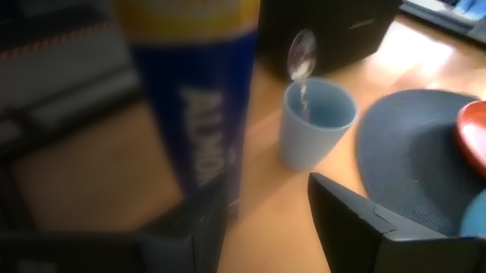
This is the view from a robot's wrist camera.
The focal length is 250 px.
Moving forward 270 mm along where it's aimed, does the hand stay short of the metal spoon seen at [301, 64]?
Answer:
No.
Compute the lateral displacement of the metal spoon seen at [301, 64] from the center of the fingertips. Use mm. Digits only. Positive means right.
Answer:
48
